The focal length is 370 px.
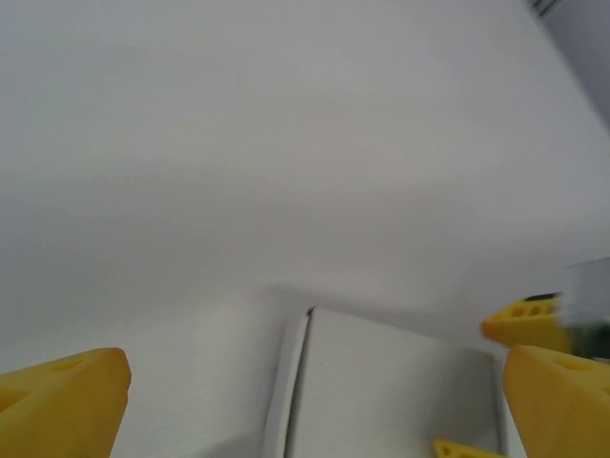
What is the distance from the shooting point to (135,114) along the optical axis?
28.7 cm

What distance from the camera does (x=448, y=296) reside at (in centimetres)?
33.1

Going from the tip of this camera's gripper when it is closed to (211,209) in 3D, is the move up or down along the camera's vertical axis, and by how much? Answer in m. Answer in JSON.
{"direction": "up", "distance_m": 0.049}

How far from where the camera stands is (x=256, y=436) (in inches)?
9.07

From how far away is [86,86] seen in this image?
28.0 cm

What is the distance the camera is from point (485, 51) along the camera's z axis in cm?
53.3

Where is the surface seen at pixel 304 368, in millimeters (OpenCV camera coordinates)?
(2, 80, 215)

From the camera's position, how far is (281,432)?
202 mm

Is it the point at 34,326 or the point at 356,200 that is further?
the point at 356,200

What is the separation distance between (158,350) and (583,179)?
0.555m

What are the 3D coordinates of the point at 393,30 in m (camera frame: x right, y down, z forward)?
(0.115, -0.250, 0.467)

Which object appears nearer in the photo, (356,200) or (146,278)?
(146,278)

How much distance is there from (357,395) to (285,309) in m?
0.079

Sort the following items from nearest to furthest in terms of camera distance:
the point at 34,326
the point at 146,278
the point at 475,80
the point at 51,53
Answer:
1. the point at 34,326
2. the point at 146,278
3. the point at 51,53
4. the point at 475,80

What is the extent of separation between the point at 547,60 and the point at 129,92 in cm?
63.9

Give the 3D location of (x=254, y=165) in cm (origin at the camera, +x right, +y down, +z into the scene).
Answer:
(-4.0, -5.2, 30.9)

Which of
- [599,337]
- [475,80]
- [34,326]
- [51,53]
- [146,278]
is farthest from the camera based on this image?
[475,80]

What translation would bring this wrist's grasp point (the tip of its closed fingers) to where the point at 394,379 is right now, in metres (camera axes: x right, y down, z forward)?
(0.055, 0.059, 0.138)

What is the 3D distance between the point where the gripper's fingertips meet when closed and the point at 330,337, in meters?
0.140

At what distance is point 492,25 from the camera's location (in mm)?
575

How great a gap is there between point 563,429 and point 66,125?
311 millimetres

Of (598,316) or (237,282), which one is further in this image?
(237,282)

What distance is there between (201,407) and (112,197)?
150 mm

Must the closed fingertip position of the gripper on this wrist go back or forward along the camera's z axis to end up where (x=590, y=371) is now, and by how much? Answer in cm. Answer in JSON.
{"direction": "back", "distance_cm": 1.9}

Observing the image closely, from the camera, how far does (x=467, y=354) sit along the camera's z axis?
25.9cm

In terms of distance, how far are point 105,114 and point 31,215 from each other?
9.2cm

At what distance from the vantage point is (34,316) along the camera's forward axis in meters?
0.212
